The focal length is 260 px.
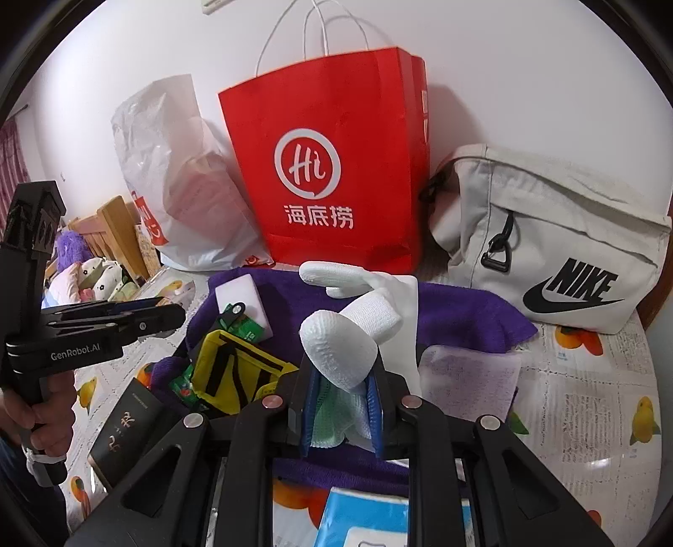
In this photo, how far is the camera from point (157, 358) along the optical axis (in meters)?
0.28

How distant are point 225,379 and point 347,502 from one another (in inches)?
6.32

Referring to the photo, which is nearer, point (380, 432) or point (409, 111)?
point (380, 432)

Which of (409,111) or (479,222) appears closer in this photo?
(409,111)

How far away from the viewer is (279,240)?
1.210 ft

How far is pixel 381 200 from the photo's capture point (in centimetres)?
25.8

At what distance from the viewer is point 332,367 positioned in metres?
0.09

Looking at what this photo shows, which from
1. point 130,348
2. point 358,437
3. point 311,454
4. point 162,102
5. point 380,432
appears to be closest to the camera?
point 380,432

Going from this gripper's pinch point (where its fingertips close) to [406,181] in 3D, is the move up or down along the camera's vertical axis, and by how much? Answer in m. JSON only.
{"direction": "up", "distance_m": 0.140}

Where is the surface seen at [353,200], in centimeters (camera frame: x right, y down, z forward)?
(1.2, -9.3, 27.1)

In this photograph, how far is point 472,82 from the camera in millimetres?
224

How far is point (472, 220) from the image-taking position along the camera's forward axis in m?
0.25

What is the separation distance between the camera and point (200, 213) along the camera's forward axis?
325 mm

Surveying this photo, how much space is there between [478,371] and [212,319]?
29.4 centimetres

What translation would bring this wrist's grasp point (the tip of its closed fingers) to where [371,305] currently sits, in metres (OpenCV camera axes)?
(0.015, -0.026, 0.011)

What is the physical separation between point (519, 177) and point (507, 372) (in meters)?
0.18

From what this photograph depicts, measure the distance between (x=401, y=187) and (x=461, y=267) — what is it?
0.376 feet

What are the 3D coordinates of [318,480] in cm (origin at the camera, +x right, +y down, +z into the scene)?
(-1.6, 13.6, 14.4)

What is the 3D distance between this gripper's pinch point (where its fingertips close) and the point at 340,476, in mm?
96

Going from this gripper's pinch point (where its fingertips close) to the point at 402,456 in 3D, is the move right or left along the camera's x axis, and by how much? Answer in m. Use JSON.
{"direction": "right", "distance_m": 0.017}

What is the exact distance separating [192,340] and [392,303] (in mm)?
242

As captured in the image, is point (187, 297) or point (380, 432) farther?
point (187, 297)

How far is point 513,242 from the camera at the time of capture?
0.22 m

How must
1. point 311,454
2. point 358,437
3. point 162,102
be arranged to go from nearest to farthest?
point 358,437 < point 311,454 < point 162,102

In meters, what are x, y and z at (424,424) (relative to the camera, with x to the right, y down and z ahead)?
(0.024, 0.040, 0.065)

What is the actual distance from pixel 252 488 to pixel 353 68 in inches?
10.96

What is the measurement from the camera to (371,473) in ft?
0.54
